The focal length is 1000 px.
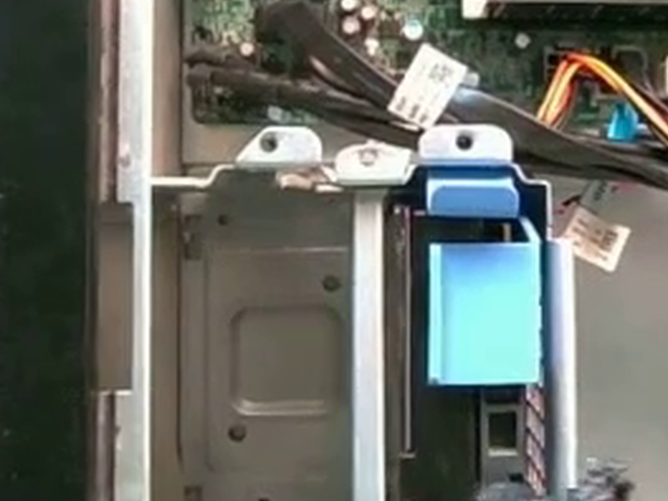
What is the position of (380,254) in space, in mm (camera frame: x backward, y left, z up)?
(-189, -9, -1)

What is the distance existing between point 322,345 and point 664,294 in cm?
11.9

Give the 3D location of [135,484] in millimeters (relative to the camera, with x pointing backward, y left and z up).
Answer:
(-181, 33, -39)

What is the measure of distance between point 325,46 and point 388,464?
12.2 cm

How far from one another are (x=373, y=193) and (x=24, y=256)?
6.0cm

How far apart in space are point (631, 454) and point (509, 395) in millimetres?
176

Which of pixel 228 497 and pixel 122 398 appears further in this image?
pixel 228 497

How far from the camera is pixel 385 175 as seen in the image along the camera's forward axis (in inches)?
7.26

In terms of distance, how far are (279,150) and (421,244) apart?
3.1 centimetres

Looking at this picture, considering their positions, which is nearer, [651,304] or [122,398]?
[122,398]

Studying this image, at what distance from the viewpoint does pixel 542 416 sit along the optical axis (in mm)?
194

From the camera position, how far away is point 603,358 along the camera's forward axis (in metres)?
0.345

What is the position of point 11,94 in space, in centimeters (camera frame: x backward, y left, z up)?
(-16.9, 5.2, 2.6)

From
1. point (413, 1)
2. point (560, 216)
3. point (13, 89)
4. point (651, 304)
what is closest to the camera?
point (13, 89)

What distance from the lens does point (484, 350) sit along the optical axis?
18.6 cm

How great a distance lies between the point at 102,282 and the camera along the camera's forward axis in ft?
0.573

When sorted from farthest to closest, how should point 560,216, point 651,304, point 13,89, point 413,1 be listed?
point 651,304
point 413,1
point 560,216
point 13,89

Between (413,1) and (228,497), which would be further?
(228,497)

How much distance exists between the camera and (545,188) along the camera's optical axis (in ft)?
0.630

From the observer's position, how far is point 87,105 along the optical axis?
169mm

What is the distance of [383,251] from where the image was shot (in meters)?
0.190

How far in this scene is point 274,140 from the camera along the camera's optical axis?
0.621 feet
